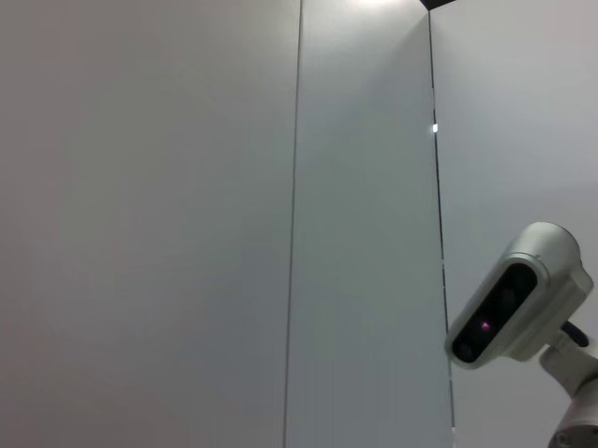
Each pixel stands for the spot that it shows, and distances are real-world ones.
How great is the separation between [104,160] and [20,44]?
11.2 centimetres

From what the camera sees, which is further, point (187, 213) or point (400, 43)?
point (400, 43)

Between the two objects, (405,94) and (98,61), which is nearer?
(98,61)

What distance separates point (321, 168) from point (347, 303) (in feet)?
0.598

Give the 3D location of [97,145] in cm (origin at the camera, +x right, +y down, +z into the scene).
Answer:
(-17.6, -6.8, 50.0)

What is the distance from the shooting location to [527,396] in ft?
2.852

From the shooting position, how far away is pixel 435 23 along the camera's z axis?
110.2 centimetres

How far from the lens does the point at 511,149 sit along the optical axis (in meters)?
0.937

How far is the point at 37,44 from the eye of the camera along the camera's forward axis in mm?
473

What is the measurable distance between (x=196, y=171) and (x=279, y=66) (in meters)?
0.221

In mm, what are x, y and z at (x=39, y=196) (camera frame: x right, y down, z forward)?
(-204, -22, 452)

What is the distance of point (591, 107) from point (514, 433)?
0.501 m

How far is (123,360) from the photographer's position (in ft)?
1.579

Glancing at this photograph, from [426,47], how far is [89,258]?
833 millimetres

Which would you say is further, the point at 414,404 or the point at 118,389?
the point at 414,404

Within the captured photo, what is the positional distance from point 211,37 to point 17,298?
35.7 cm

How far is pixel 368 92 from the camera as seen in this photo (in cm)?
89.1

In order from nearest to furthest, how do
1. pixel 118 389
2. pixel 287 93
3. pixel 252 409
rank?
pixel 118 389
pixel 252 409
pixel 287 93

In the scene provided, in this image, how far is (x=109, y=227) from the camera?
49.4 centimetres

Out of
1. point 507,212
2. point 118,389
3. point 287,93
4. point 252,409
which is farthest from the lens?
point 507,212

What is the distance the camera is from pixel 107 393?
0.464 m

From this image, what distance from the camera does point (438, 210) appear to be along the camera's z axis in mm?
1023

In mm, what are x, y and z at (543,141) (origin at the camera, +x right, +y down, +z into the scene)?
(380, -128, 903)
